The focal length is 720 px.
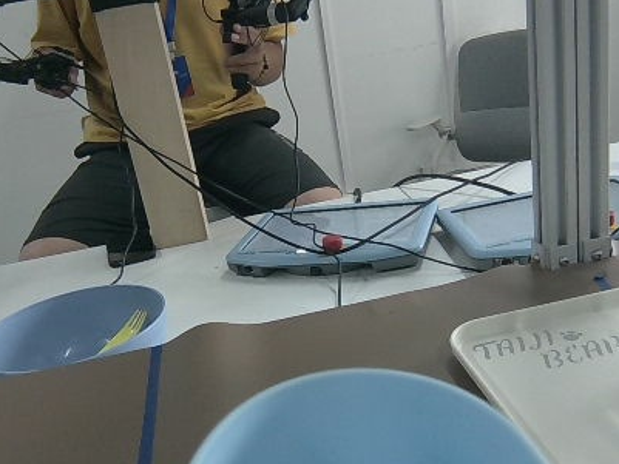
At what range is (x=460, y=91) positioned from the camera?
250.5 cm

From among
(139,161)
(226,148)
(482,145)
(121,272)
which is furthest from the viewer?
(482,145)

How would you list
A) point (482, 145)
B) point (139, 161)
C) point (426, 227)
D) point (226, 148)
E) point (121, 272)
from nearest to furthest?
1. point (426, 227)
2. point (121, 272)
3. point (139, 161)
4. point (226, 148)
5. point (482, 145)

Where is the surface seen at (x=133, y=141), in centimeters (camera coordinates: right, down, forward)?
(-28.7, -14.8, 118.5)

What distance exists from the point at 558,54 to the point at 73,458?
49.7 centimetres

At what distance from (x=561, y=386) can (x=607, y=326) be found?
9.4cm

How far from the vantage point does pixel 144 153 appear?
1195mm

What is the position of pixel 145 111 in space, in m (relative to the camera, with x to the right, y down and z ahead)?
(-0.265, -0.194, 1.177)

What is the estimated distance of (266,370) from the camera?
1.898 ft

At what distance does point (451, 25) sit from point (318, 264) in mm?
1768

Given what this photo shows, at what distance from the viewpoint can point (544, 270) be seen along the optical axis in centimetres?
66.3

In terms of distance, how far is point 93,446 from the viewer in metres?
0.52

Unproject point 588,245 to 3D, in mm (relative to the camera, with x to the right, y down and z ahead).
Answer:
(255, 13, 655)

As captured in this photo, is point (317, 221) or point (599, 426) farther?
point (317, 221)

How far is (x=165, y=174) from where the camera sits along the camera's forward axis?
3.958 feet

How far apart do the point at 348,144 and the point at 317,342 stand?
2.02 m

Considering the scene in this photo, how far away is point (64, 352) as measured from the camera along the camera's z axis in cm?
79.2

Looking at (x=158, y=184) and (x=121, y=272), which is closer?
(x=121, y=272)

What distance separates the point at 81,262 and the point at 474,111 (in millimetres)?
1637

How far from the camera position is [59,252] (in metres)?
1.32

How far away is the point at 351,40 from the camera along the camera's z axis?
2.48 meters

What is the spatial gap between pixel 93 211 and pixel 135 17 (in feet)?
1.37

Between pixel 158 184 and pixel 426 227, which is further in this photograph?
pixel 158 184
